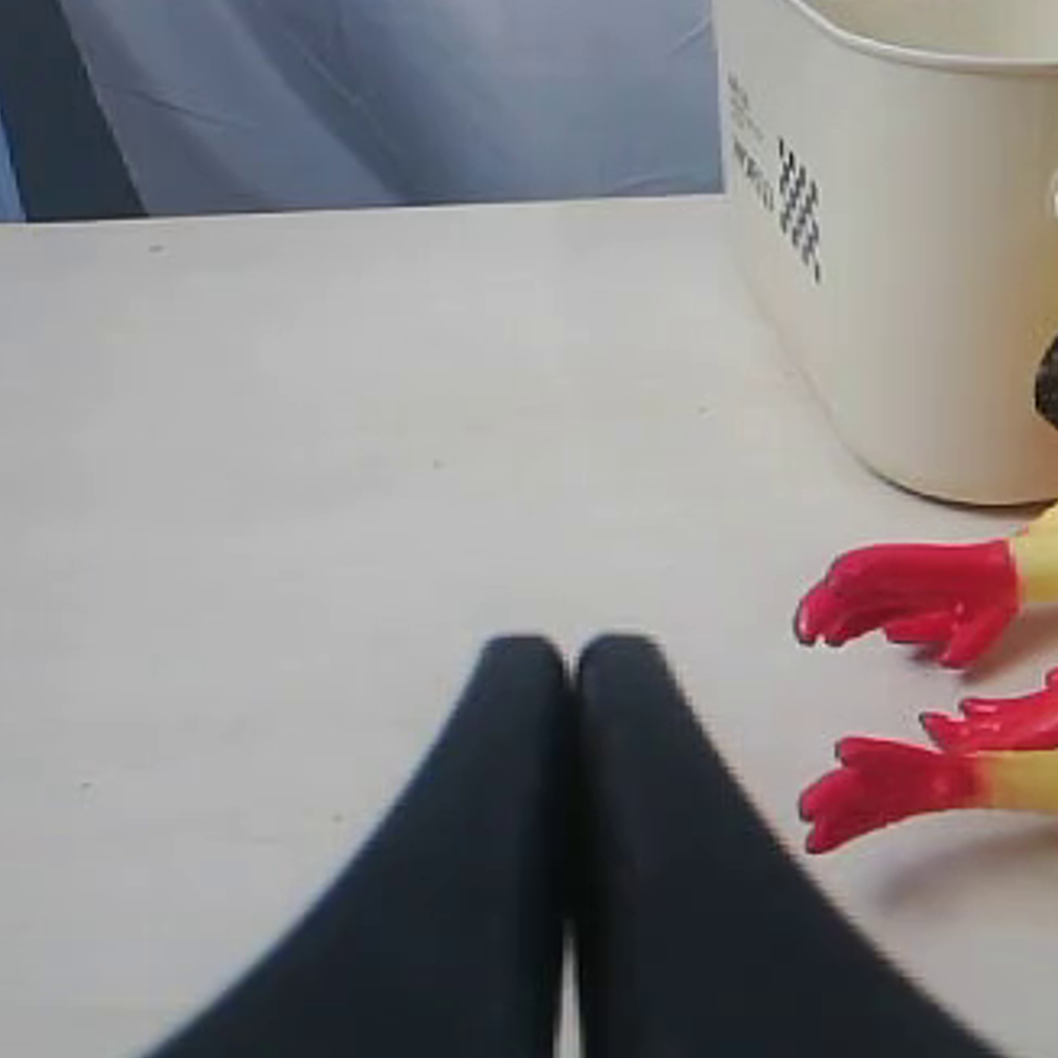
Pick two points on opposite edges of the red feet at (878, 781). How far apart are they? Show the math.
True size ~ 3.4 cm
Edges: (800, 806), (954, 757)
Size in pixels = sqrt((954 - 800)**2 + (806 - 757)**2) = 162 px
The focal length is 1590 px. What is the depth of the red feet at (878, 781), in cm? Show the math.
Distance = focal length * true size / size in pixels = 1590 * 3.4 / 162 = 33.4 cm
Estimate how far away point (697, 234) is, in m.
0.659
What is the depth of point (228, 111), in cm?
97.6
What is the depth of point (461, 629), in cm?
44.0
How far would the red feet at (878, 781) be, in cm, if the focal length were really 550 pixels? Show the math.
Distance = focal length * true size / size in pixels = 550 * 3.4 / 162 = 11.5 cm
